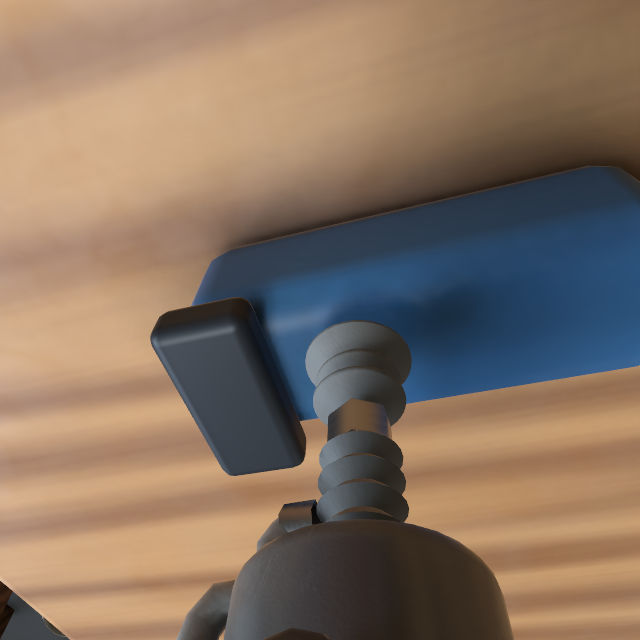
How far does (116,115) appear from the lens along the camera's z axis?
0.491 feet

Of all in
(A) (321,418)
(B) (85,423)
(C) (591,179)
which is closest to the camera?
(A) (321,418)

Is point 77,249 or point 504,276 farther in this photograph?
point 77,249

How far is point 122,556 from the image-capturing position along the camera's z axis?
0.285 metres

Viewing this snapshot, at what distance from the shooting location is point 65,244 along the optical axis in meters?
0.175

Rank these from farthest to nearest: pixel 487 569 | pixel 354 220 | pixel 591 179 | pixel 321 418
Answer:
pixel 354 220
pixel 591 179
pixel 321 418
pixel 487 569

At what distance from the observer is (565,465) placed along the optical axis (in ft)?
0.747

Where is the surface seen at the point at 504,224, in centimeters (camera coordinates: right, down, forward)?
(4.5, -2.4, 13.0)

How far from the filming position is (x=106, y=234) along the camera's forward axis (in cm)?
17.2

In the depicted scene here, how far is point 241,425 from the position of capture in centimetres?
14.2

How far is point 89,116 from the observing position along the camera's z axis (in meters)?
0.150

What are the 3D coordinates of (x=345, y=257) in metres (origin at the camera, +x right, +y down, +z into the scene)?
(0.007, -0.016, 0.138)

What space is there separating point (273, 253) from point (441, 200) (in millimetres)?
51

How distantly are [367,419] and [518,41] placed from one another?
0.345 feet

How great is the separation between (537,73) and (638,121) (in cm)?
3.3

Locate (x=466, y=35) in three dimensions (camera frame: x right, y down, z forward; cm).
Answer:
(3.8, -7.3, 13.5)

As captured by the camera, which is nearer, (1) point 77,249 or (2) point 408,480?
(1) point 77,249

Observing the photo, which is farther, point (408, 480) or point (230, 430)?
point (408, 480)

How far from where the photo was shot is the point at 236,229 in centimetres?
16.9

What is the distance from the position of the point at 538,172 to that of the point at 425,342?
64 mm

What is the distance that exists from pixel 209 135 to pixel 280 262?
0.043m

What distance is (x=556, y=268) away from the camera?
0.123m
